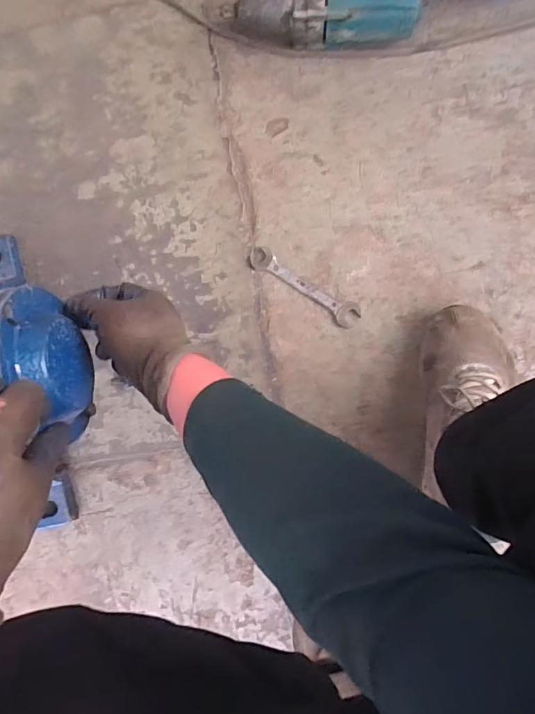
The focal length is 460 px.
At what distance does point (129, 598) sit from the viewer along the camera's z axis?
2.269ft

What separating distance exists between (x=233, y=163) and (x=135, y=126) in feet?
0.505

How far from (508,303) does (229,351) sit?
0.399m

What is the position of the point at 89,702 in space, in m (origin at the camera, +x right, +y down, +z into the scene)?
(-0.134, 0.259, 0.343)

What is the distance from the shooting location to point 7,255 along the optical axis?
65.9 cm

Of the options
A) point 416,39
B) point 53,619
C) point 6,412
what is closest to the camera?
point 6,412

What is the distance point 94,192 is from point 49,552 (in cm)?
54.6

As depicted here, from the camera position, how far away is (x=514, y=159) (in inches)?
25.04

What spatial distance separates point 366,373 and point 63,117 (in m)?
0.584

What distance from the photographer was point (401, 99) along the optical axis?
645 mm

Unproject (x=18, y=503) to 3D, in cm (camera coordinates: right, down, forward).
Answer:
(-15.7, 9.2, 28.8)

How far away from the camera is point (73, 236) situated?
0.677 m

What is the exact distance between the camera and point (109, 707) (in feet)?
1.129

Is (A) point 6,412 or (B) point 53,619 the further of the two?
(B) point 53,619

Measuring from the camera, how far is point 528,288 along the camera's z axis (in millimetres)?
638

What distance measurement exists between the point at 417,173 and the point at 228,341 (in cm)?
35.9

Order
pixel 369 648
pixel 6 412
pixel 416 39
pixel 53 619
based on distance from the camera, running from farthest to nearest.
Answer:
pixel 416 39
pixel 53 619
pixel 6 412
pixel 369 648

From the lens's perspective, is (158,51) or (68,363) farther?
(158,51)

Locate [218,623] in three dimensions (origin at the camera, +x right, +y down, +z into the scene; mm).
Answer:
(-74, 400, 688)

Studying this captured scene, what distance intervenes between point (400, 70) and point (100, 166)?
0.451 metres

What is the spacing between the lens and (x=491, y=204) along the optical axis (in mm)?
641

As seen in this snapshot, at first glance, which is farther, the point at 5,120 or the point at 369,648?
the point at 5,120

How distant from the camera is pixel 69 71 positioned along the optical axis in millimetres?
675
